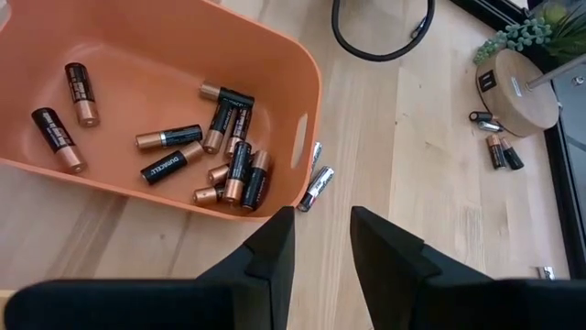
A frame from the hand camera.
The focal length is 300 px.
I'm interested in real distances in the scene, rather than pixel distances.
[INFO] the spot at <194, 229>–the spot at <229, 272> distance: 7 in.
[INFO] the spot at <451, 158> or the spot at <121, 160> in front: The spot at <121, 160>.
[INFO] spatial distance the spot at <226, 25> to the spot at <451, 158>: 12 in.
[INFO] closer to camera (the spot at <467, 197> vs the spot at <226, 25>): The spot at <226, 25>.
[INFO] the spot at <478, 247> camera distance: 14 in.
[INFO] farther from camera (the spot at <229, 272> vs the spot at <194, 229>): The spot at <194, 229>.
